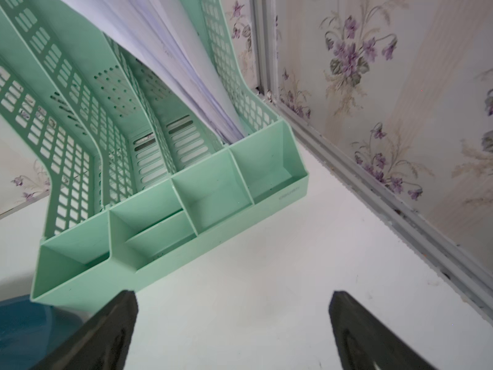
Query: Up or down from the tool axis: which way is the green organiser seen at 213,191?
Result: Move the gripper down.
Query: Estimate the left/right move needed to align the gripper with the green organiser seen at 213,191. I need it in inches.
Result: About 0.9 inches left.
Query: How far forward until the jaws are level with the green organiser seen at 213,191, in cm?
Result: About 20.9 centimetres along the axis.
